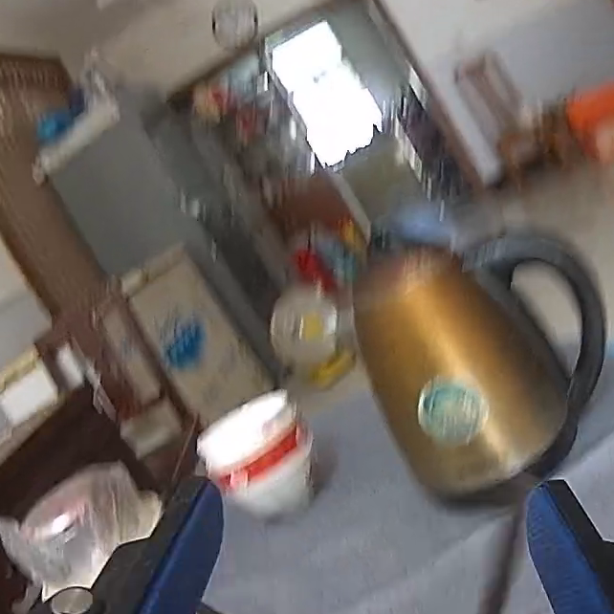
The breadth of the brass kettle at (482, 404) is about 7.8 inches.
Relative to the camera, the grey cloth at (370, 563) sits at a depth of 18.6 inches.
